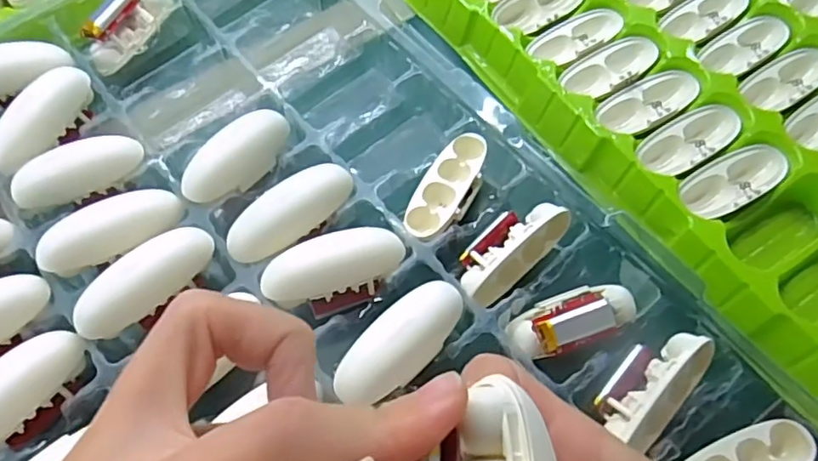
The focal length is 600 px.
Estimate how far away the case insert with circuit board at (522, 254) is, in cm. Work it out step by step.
Endpoints: (468, 296), (562, 206)
Real span ≈ 6.3 cm
Span in pixels = √((562 − 468)² + (296 − 206)²) = 130 px
Distance from the camera = focal length × real span ÷ span in pixels = 600 × 6.3 ÷ 130 = 29.1 cm
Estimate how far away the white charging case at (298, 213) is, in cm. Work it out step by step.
Endpoints: (228, 252), (348, 171)
Real span ≈ 7.0 cm
Span in pixels = √((348 − 228)² + (252 − 171)²) = 145 px
Distance from the camera = focal length × real span ÷ span in pixels = 600 × 7.0 ÷ 145 = 29.0 cm
